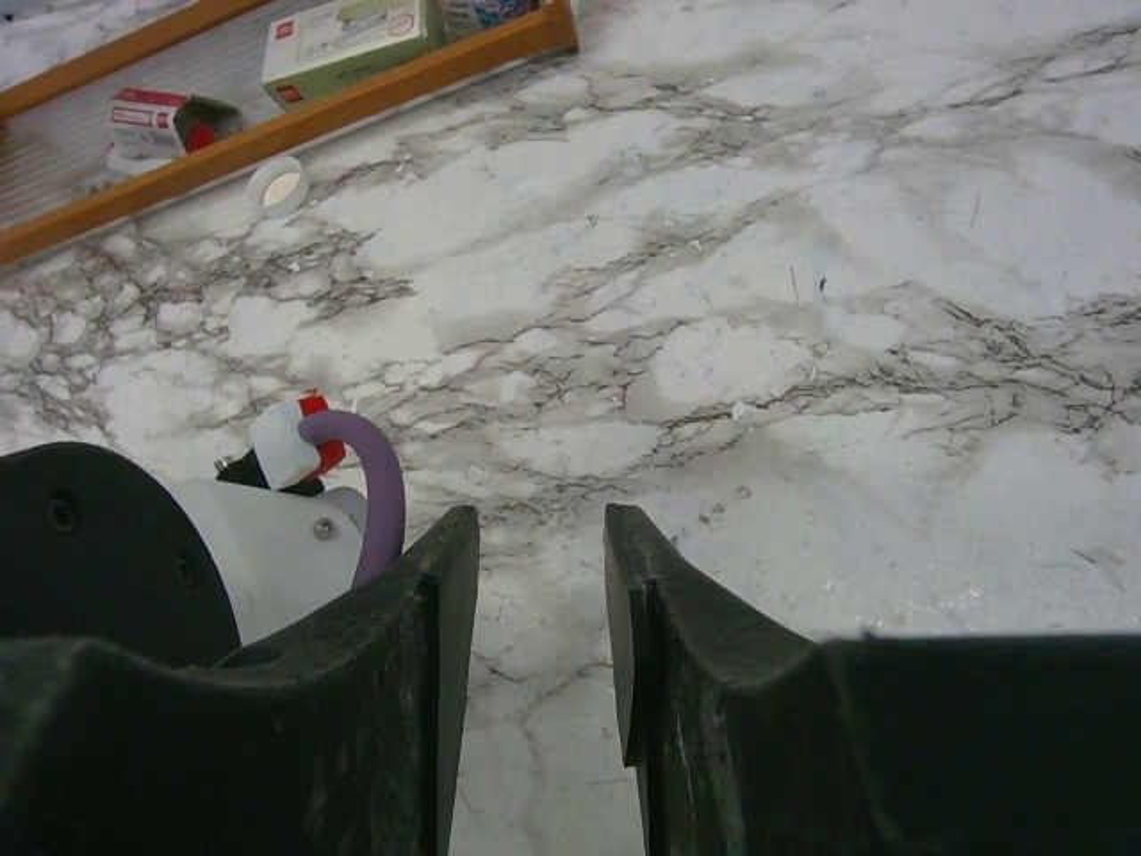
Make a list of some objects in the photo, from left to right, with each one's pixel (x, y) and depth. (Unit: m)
red and white box: [145, 123]; 0.448 m
red and white box: [284, 459]; 0.172 m
green and white box: [312, 54]; 0.427 m
wooden tray: [551, 27]; 0.393 m

